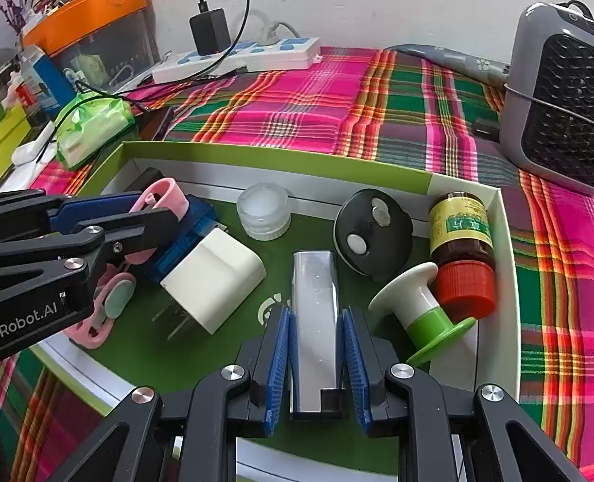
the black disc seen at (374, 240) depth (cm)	13
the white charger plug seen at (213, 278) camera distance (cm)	12
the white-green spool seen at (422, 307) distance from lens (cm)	10
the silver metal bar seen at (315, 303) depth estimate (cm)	12
